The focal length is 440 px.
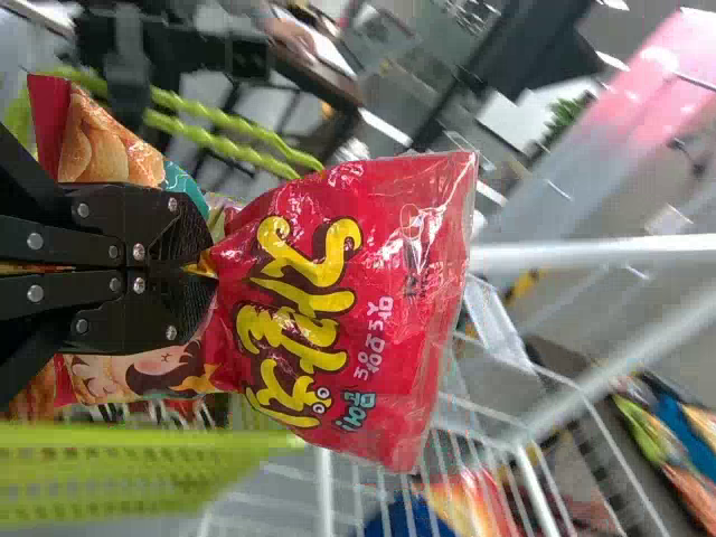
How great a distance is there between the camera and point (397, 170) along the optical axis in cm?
17.9

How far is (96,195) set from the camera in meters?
0.121

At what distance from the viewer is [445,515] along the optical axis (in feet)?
1.291

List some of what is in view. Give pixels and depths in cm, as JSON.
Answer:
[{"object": "red snack bag", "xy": [369, 302], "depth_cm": 17.7}]

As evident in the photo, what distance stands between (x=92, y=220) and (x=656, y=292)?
1.680 meters

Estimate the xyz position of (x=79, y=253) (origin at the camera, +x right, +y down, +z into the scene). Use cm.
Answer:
(-7.4, -0.3, 11.4)

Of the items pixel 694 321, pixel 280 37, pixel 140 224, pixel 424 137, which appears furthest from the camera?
pixel 424 137

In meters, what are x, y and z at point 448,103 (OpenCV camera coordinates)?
(0.353, -0.675, 1.824)

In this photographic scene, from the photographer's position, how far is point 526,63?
1603 mm

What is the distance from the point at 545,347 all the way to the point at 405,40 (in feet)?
3.423

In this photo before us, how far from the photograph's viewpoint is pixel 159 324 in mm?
147

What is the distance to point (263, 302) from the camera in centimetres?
18.6

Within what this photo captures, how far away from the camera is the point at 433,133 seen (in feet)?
6.438

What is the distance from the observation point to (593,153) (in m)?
1.818

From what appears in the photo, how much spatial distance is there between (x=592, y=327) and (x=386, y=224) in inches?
62.47

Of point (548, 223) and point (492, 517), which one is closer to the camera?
point (492, 517)

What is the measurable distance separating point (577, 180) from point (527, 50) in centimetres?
60.5

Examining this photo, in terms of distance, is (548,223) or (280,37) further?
(548,223)
